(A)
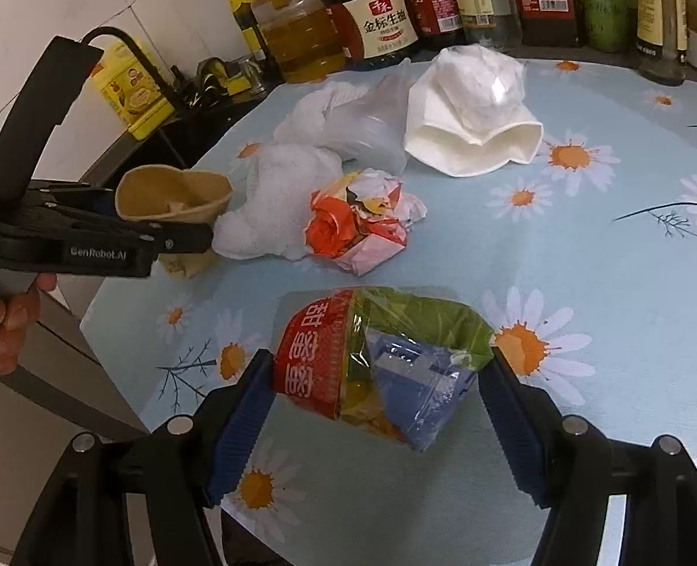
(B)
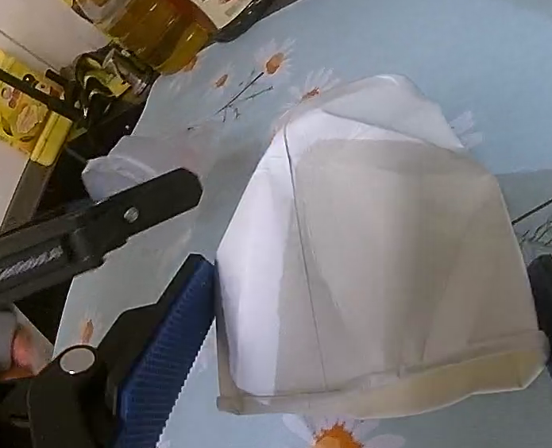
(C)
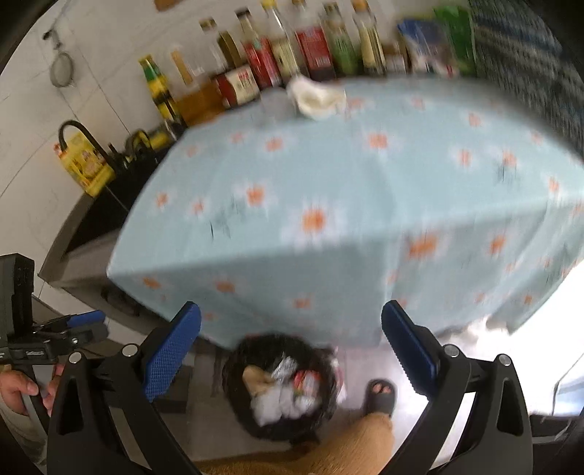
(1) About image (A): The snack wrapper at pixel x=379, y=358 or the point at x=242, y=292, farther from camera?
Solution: the point at x=242, y=292
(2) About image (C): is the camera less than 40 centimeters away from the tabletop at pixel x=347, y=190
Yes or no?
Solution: yes
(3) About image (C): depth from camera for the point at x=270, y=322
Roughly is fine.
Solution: 36 centimeters
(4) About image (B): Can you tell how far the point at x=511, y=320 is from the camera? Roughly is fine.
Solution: 9 centimeters
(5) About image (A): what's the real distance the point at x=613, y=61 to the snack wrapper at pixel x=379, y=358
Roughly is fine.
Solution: 37 centimeters
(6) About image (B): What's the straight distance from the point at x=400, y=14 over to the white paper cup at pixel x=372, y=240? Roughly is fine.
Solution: 21 centimeters
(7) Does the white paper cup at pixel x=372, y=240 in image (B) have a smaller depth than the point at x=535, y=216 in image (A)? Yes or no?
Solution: yes
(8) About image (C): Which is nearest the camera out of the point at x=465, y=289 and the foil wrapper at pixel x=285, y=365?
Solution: the point at x=465, y=289
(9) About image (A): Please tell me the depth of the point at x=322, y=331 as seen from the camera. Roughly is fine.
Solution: 11 centimeters
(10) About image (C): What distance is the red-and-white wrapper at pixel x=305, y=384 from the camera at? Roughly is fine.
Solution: 45 centimeters
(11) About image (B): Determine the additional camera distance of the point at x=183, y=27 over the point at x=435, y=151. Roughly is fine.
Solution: 36 centimeters
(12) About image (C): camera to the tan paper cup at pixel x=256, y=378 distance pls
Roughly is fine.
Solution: 45 centimeters
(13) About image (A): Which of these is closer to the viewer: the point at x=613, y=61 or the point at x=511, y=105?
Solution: the point at x=511, y=105
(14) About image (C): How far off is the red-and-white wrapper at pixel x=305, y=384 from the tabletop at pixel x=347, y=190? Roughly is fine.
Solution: 46 centimeters
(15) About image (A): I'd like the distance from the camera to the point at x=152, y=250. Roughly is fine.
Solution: 14 centimeters
